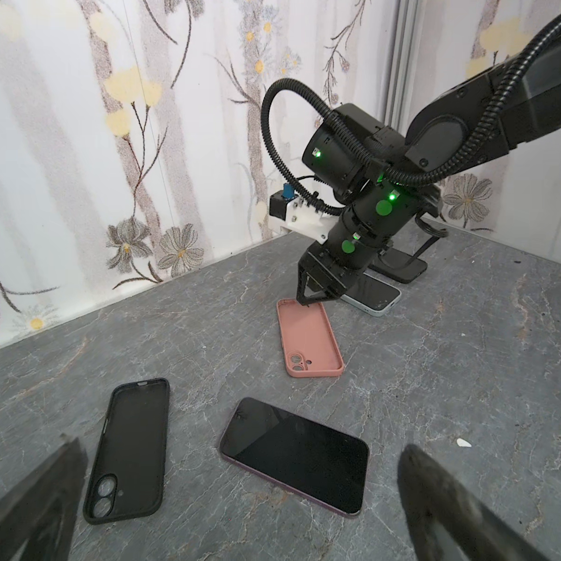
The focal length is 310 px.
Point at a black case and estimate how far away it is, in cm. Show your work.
Location: (135, 437)
Opposite edges: (122, 520), (130, 382)
Span in the image = sqrt((130 - 122)**2 + (520 - 382)**2) = 138 px
Physical span ~ 14.8 cm
Distance from the camera = focal length * physical span / span in the image = 310 * 14.8 / 138 = 33.2 cm
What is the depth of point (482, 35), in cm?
60.3
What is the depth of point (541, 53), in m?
0.201
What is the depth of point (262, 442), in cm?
33.6
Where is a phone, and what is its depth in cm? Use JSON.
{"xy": [296, 454], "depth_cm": 32.5}
